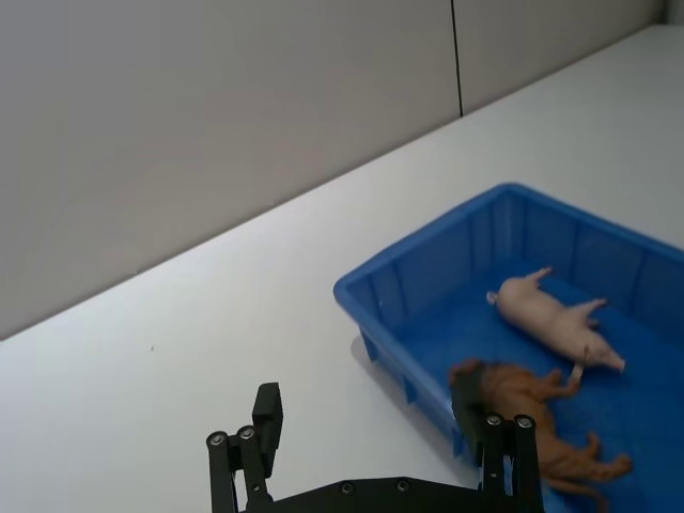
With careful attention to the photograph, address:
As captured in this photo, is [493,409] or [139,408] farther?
[139,408]

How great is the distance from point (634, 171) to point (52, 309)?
63.3 cm

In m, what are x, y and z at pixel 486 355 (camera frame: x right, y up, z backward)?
(0.101, -0.074, -0.296)

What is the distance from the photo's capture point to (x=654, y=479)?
0.722 feet

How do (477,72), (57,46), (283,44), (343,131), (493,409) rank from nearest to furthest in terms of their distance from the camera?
(493,409)
(57,46)
(283,44)
(343,131)
(477,72)

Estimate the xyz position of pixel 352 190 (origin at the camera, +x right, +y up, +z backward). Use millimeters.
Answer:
(10, 73, -519)

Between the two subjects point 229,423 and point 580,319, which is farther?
point 229,423

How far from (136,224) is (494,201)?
1.221ft

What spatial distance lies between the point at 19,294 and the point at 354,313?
38.1cm

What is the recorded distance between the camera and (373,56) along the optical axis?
518 mm

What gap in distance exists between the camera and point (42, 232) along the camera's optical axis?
41.9cm

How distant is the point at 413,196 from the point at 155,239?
0.983ft

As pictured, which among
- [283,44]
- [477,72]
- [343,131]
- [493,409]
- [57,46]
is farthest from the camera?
[477,72]

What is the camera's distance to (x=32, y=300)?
44.1cm

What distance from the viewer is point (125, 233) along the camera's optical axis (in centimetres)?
46.1

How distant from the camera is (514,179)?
466 millimetres

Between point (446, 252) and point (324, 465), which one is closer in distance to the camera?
point (324, 465)

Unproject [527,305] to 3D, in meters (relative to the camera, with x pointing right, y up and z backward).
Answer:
(0.126, -0.038, -0.288)

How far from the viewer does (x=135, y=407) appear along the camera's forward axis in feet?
1.10

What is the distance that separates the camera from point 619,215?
0.38m

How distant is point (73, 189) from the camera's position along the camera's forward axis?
0.42 metres

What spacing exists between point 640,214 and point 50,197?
21.98 inches

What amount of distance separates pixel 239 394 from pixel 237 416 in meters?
0.02
